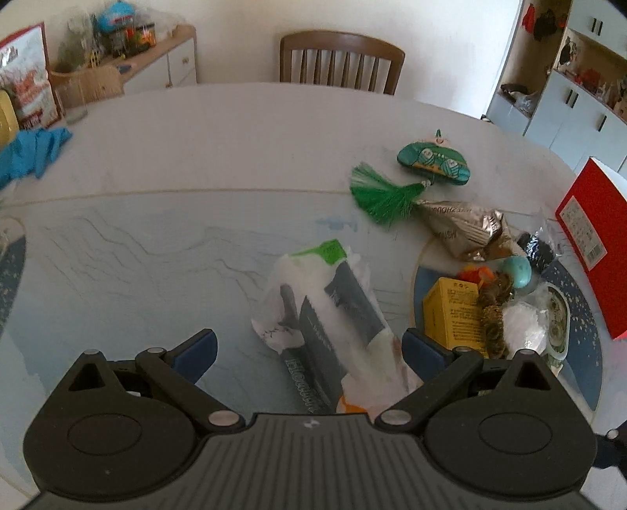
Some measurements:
1. Tell me: the white plastic bag @ <325, 310> or pixel <394, 306>, which is nearer the camera?
the white plastic bag @ <325, 310>
2. Which is nearer in depth, pixel <517, 219> or pixel <341, 239>?
pixel <341, 239>
3. From where the camera stands, is pixel <442, 82> or the tabletop @ <176, 165> closer?
the tabletop @ <176, 165>
